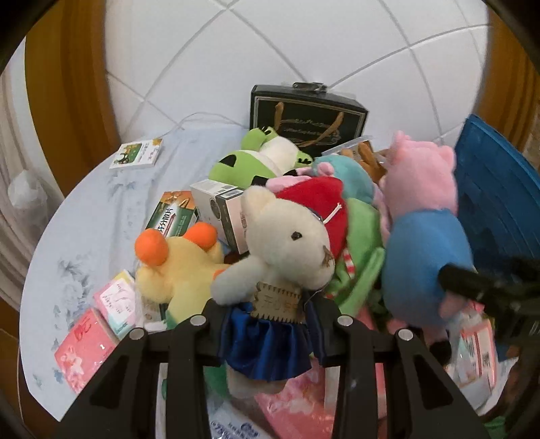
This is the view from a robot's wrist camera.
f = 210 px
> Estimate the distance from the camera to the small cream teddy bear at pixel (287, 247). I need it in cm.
9 cm
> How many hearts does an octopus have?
Three hearts
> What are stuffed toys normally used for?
They are normally used for playing with and cuddling.
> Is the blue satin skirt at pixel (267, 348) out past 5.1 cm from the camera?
yes
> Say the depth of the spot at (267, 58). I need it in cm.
45 cm
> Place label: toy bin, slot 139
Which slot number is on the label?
The label says slot 139.
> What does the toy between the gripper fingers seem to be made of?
It seems to be made of soft, plush fabric.
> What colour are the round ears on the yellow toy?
Orange
